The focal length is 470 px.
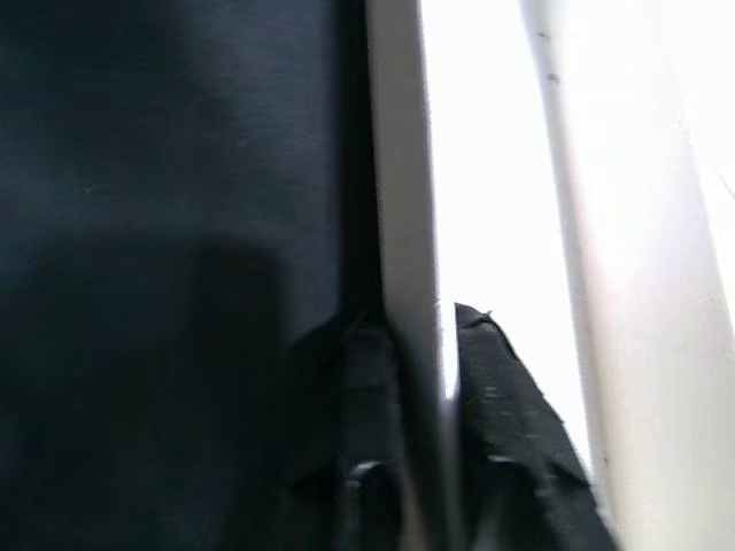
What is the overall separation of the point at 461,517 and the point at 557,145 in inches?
6.43

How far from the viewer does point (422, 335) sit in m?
0.075

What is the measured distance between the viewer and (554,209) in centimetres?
18.2

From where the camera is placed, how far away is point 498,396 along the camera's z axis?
6.6 centimetres

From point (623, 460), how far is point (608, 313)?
51 millimetres

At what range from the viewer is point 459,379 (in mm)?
70

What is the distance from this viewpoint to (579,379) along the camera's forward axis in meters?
0.169

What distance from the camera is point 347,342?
7.4cm

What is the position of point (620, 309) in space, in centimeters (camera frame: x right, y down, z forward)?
(9.4, 1.4, 17.2)

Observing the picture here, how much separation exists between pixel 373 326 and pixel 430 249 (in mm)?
16

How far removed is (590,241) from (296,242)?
0.127m

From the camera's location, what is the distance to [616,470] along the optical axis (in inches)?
6.30

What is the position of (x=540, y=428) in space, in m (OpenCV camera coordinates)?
(0.023, 0.022, 0.063)

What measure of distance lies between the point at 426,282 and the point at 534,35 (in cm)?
17.4

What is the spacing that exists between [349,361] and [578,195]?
0.150 meters

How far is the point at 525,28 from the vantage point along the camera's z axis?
0.657ft

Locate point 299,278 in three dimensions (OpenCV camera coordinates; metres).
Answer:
(-0.015, 0.002, 0.102)

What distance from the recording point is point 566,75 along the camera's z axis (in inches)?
7.76
